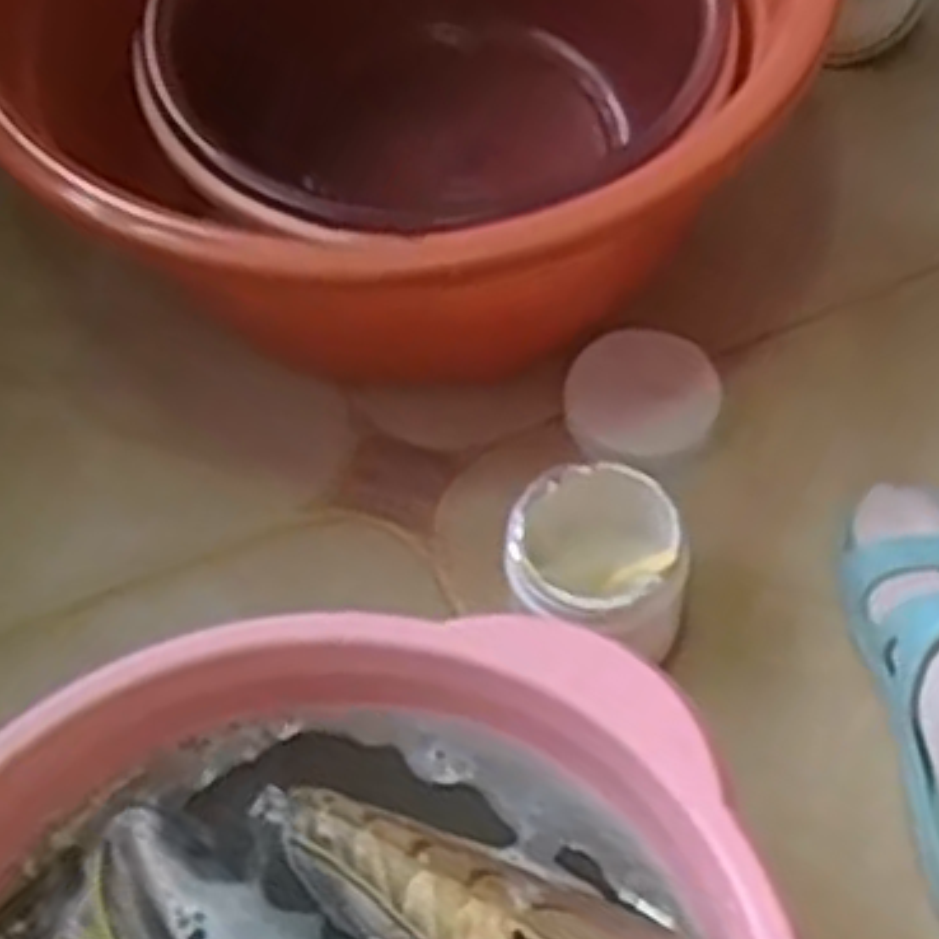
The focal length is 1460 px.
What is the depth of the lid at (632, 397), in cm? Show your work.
Opposite edges: (562, 397), (722, 397)
Real size ≈ 8.8 cm
Size in pixels = 722 − 562 = 160 px
Distance from the camera = focal length × real size ÷ size in pixels = 1460 × 8.8 ÷ 160 = 80.3 cm
